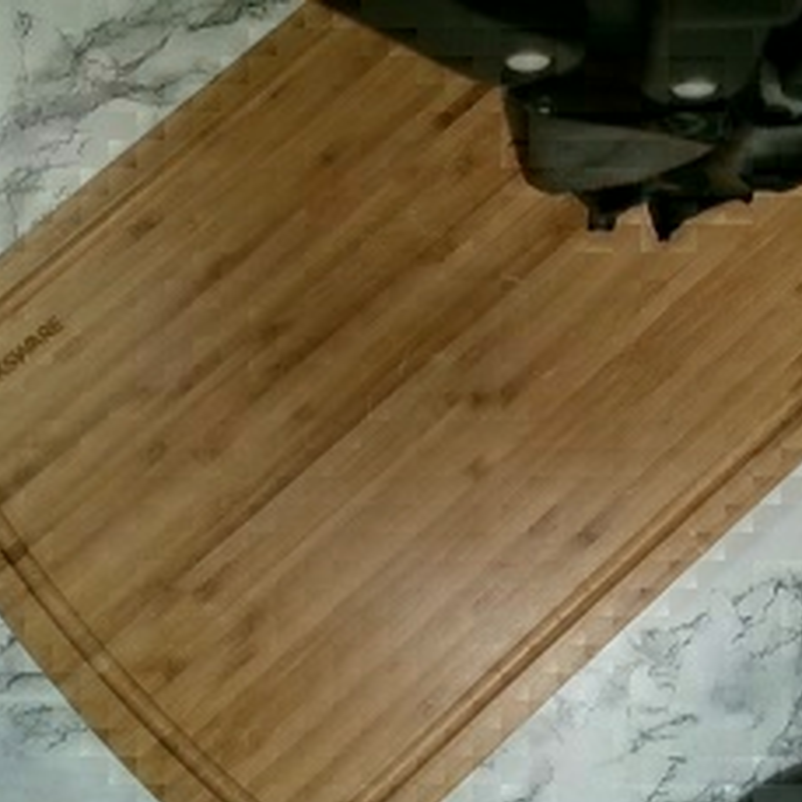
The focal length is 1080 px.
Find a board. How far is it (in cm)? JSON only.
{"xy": [425, 457], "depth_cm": 45.1}
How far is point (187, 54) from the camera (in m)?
0.49
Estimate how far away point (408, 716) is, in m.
0.44
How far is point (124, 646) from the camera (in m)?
0.44
